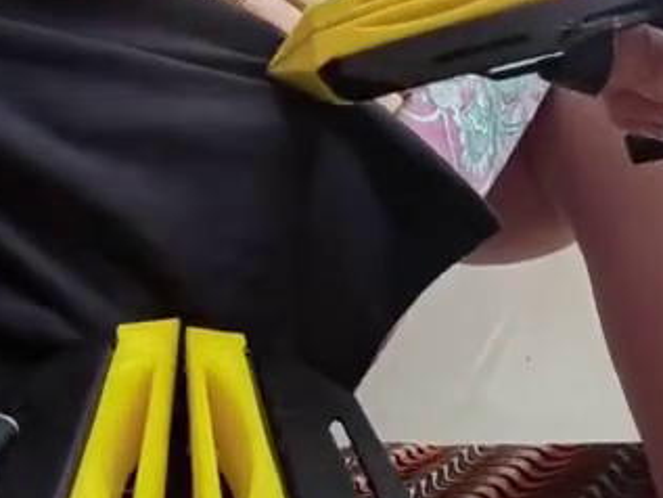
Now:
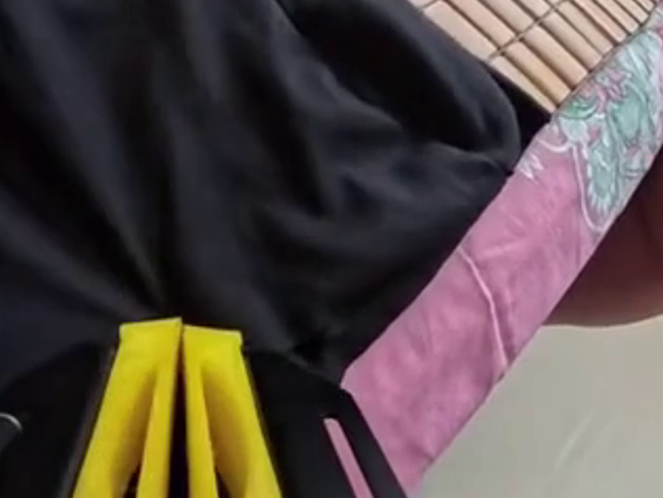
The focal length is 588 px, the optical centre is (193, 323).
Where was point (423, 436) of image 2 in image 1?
hidden
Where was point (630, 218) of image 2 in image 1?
[515, 170]
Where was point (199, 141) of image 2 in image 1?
[35, 166]
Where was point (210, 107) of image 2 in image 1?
[43, 127]
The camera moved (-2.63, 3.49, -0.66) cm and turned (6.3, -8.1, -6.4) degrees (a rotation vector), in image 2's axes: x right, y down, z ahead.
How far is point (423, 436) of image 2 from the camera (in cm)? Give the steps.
Match in image 1: hidden, so can't triangulate
Depth ≈ 24.7 cm
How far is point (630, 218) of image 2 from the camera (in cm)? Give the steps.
Match in image 1: (515, 170)
Lens distortion: too large to triangulate
Depth ≈ 41.8 cm
